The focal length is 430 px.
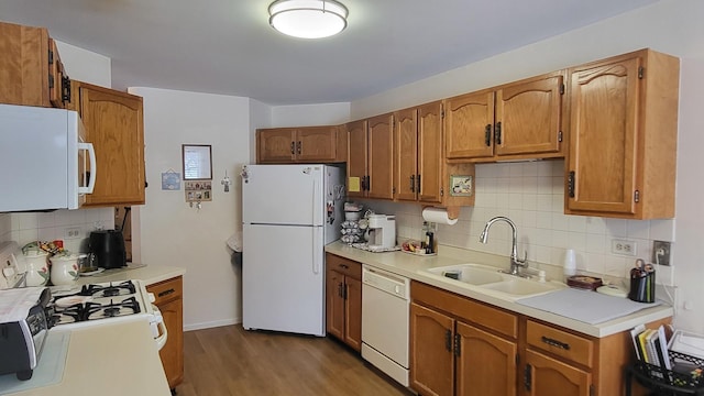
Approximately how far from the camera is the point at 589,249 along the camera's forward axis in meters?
2.39

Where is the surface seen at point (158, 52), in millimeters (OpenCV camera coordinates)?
(-1302, -983, 2869)

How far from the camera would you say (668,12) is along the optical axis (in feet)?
6.72

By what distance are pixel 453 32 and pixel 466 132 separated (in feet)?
2.06

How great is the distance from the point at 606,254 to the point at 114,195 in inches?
115

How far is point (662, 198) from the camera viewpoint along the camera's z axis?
1995mm

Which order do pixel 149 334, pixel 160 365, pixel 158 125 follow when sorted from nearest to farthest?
pixel 160 365 < pixel 149 334 < pixel 158 125

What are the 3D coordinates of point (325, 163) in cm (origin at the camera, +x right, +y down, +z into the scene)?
(-27, -35, 424)

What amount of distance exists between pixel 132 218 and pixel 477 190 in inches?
122

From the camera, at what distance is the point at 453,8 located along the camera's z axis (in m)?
2.14

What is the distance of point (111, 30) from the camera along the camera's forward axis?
8.09 feet

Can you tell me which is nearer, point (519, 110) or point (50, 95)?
point (50, 95)

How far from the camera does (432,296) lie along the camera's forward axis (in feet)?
8.77

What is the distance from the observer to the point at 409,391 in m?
2.97

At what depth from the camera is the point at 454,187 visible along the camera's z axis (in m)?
3.02

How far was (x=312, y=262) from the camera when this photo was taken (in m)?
3.89

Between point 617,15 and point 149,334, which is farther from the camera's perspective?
point 617,15

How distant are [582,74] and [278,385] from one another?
278cm

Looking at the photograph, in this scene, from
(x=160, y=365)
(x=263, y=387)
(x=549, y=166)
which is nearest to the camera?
(x=160, y=365)

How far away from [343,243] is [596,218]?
2210mm

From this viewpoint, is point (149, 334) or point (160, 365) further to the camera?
point (149, 334)

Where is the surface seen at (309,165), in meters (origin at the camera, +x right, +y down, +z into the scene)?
(-0.39, -0.30, 3.89)

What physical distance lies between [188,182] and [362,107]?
6.14ft
